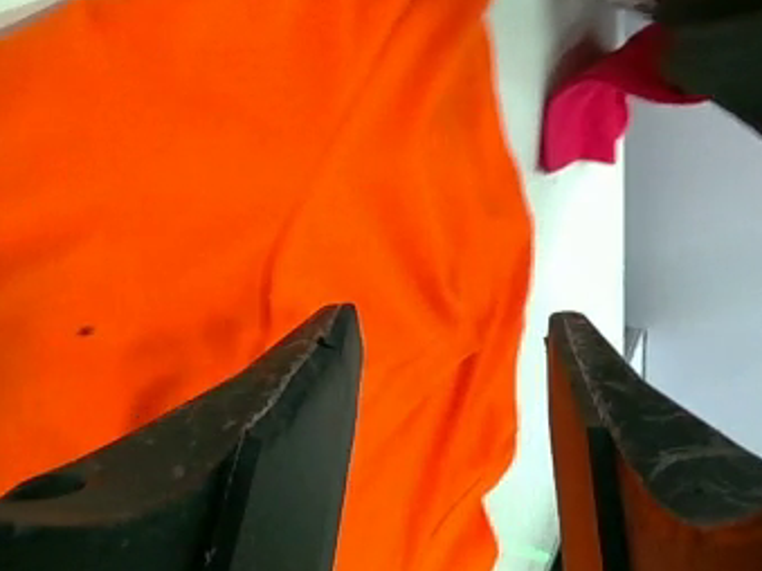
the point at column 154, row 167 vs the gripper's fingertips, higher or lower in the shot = higher
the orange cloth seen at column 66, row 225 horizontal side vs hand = left
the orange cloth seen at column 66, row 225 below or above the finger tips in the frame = above
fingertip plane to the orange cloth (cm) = 3
